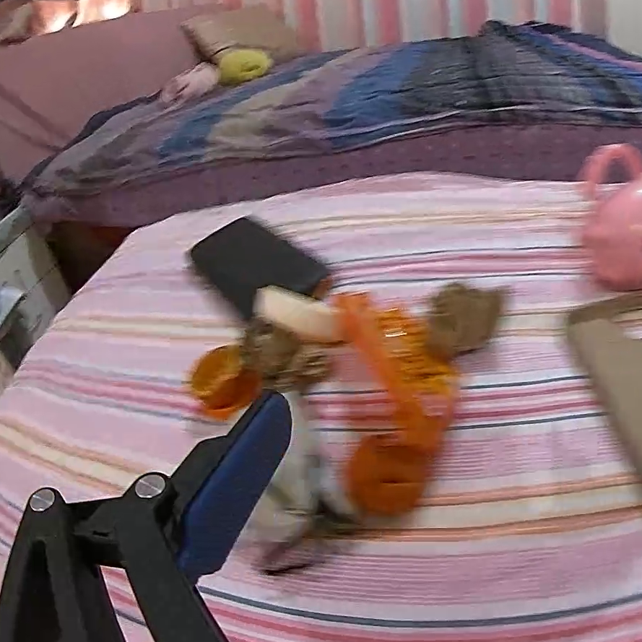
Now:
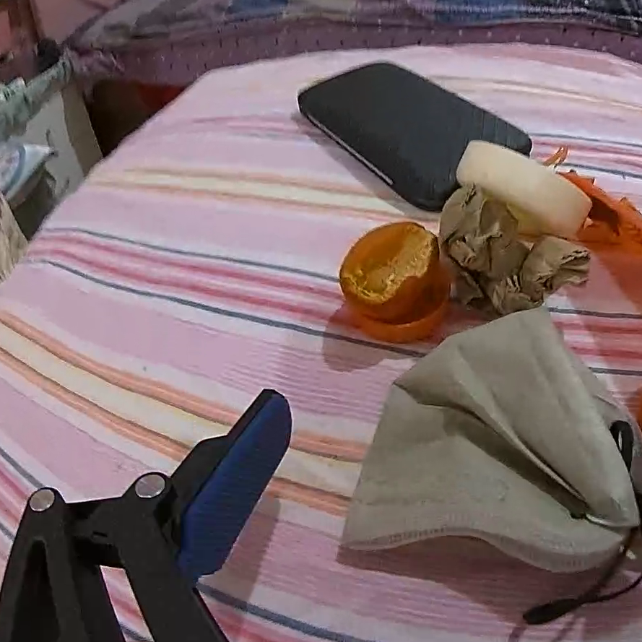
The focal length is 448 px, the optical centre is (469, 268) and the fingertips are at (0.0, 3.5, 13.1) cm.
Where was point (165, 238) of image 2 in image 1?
[105, 366]
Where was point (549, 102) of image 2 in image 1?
[365, 230]
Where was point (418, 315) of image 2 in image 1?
[238, 402]
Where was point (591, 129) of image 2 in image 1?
[392, 247]
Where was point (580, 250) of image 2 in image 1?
[318, 352]
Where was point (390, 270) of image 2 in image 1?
[217, 376]
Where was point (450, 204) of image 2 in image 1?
[249, 331]
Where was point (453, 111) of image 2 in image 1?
[282, 255]
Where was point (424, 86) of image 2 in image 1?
[266, 236]
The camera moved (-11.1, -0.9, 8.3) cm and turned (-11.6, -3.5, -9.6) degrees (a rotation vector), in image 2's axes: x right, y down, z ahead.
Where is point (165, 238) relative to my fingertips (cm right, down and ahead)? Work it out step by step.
In image 1: (105, 366)
Lens distortion: too large to triangulate
Estimated depth ≈ 19.1 cm
Right of the camera ≈ -15.7 cm
Down from the camera ≈ -1.5 cm
From the fingertips = (right, down, depth) - fingertips = (-15.7, -1.5, 19.1) - (0.0, 3.5, 13.1) = (-15.7, -5.0, 6.0) cm
Between the fingers? no
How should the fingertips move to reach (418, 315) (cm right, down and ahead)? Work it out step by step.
In image 1: (238, 402)
Lens distortion: too large to triangulate
Estimated depth ≈ 16.0 cm
Right of the camera = (x - centre x) * depth / focal length = (418 - 469) * 16.0 / 448 = -1.8 cm
Down from the camera = (y - centre y) * depth / focal length = (315 - 268) * 16.0 / 448 = 1.7 cm
From the fingertips = (right, down, depth) - fingertips = (-1.8, 1.7, 16.0) - (0.0, 3.5, 13.1) = (-1.8, -1.8, 2.9) cm
Between the fingers? no
